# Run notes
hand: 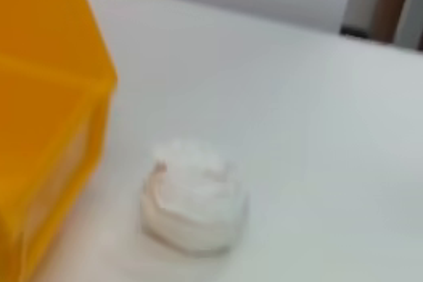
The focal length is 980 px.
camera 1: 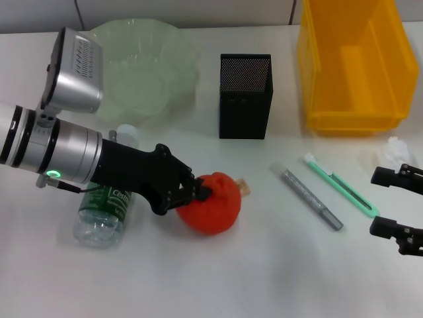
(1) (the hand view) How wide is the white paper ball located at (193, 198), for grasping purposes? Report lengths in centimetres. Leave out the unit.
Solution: 5.0
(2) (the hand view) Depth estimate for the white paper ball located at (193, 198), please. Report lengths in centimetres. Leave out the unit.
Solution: 44.2
